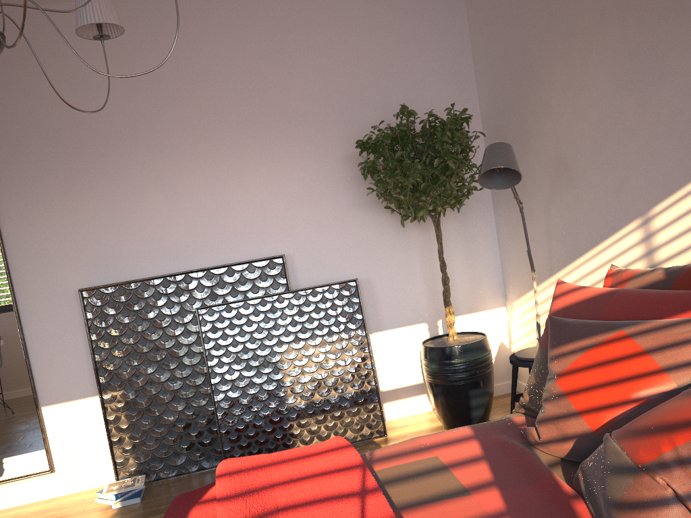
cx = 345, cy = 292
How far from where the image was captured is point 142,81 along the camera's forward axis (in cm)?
364

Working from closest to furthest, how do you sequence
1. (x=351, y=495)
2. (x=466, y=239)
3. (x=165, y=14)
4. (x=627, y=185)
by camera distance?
(x=351, y=495), (x=627, y=185), (x=165, y=14), (x=466, y=239)

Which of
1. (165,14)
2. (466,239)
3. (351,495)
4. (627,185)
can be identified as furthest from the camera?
(466,239)

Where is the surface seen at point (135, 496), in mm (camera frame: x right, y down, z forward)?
(-1192, 1166, 3398)

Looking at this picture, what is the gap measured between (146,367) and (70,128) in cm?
151

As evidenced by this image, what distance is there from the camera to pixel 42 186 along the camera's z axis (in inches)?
140

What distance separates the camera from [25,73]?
138 inches

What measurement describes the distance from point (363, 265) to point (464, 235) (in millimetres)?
745

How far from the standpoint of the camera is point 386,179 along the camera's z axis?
11.0 feet

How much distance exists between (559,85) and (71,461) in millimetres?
3584

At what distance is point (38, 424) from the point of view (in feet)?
11.9

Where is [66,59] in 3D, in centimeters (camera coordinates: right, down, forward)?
(-165, -138, 354)

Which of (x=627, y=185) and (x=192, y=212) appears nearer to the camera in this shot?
(x=627, y=185)

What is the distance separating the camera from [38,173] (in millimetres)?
3552

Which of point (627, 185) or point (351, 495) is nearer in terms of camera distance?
point (351, 495)

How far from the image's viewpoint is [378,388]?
380cm

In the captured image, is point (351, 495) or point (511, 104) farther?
point (511, 104)

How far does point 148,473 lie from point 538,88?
322 cm

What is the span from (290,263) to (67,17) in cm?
196

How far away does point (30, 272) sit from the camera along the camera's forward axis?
11.7 ft

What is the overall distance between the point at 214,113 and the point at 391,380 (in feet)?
6.85

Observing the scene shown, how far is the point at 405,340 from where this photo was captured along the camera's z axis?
161 inches

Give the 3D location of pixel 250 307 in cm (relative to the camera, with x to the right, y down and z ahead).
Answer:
(-59, 10, 369)
